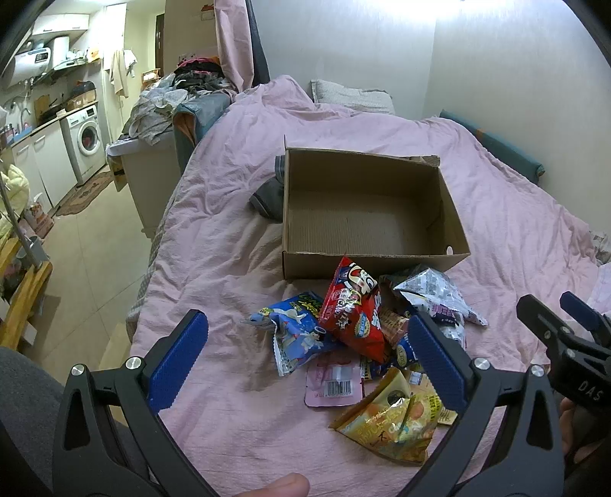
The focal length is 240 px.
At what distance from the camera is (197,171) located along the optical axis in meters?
0.464

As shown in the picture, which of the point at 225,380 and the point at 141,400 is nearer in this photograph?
the point at 141,400

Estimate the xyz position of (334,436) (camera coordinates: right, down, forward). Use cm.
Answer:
(2.7, 19.0, 17.6)

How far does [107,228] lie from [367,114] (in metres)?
1.716

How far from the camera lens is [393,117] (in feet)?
3.554

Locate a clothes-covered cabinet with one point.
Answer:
[152, 153]

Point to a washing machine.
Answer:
[86, 142]

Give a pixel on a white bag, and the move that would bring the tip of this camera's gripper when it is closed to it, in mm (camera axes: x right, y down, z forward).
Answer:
(435, 294), offset (163, 28, 132)

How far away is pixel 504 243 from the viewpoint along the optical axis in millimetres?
435

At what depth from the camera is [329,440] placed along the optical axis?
172 millimetres

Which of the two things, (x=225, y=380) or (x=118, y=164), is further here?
(x=118, y=164)

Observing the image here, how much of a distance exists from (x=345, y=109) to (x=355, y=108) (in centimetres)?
31.0

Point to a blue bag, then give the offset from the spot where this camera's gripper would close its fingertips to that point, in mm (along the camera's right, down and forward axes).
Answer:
[298,329], offset (-9, 49, 94)

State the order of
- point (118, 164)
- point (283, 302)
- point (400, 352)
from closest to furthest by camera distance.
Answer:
point (400, 352) → point (283, 302) → point (118, 164)

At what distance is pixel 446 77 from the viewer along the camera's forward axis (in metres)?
1.211

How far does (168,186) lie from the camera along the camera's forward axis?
777 millimetres

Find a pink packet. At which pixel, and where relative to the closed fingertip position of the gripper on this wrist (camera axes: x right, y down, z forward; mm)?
(334, 386), offset (29, 112, 82)

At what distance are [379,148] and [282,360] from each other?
792 mm

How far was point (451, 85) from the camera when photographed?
118.6 cm

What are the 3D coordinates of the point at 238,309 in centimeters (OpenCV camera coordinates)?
(-8.9, 8.3, 29.0)

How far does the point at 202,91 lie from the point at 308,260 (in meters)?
0.879

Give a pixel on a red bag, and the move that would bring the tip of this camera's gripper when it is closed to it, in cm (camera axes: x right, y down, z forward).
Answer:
(353, 314), offset (4.2, 2.7, 7.4)

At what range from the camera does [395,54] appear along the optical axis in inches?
50.64
